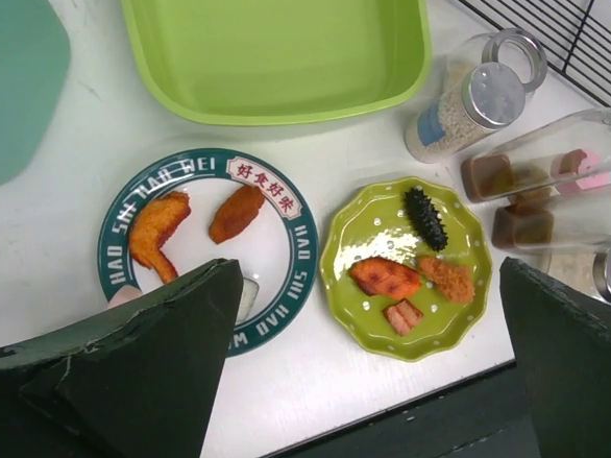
Q: Along the gripper's forward direction, how far do the fingertips have left to the plates at pixel (375,328)?
A: 5.2 inches
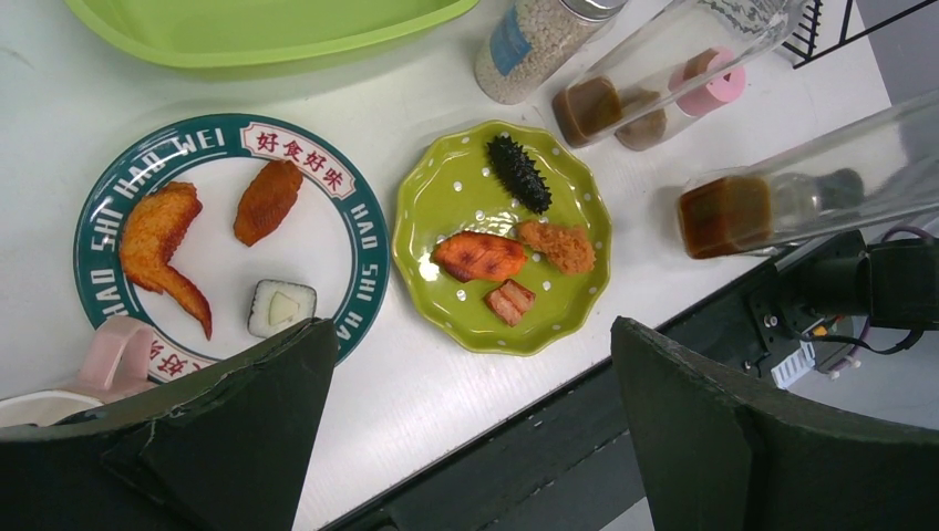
Q: Along the gripper's forward direction, how far do the fingertips have left to the teal-rimmed white plate at pixel (99,209)?
A: 5.7 inches
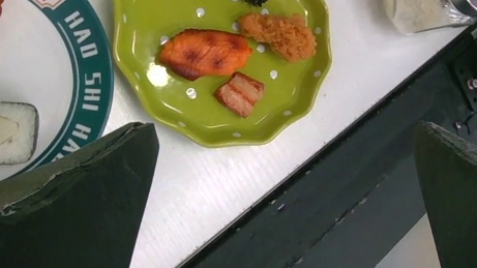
Q: Along the gripper's forward direction, how far do the fingertips have left to the patterned plate at pixel (50,84)?
A: 4.8 inches
